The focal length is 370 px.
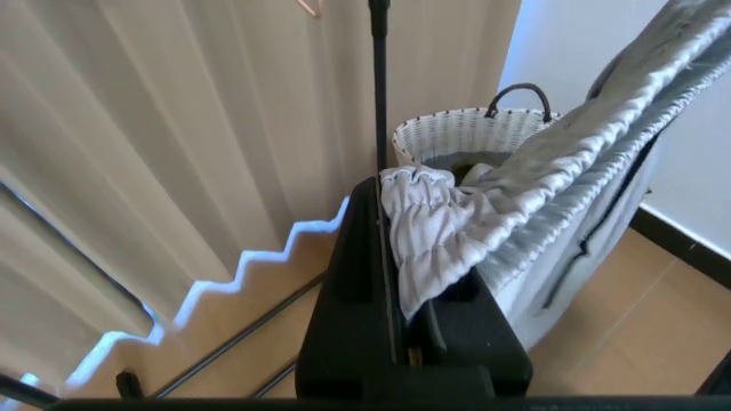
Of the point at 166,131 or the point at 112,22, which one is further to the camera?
the point at 166,131

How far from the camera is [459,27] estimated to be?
3.378 feet

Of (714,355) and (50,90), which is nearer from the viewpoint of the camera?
(50,90)

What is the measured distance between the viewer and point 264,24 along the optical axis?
2.390 ft

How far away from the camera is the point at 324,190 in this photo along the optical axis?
3.661ft

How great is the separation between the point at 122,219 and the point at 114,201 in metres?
0.051

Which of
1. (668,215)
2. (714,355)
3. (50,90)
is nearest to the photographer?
(50,90)

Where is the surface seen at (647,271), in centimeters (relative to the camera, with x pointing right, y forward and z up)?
(84.0, 105.9, -20.3)

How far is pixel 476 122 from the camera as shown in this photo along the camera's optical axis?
92.2cm

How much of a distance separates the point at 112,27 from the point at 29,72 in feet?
0.460

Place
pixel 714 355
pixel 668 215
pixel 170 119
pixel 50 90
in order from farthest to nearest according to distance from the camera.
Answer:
pixel 668 215 > pixel 714 355 > pixel 170 119 > pixel 50 90

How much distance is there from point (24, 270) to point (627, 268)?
1.509 m

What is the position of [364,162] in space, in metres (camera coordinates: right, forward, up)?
(0.019, 1.137, 0.121)

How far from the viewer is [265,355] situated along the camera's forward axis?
985 mm

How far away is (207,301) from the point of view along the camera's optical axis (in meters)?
1.096

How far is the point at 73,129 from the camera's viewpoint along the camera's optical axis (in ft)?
2.153

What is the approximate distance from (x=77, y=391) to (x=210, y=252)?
49.5cm

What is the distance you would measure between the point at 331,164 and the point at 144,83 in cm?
50.3

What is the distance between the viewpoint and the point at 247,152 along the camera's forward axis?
85.8 centimetres

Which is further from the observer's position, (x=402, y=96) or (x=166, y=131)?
(x=402, y=96)

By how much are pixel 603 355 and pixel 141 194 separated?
116.1 centimetres

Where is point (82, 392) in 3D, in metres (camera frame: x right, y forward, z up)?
(-0.714, 0.956, -0.497)

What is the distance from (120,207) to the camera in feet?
2.617
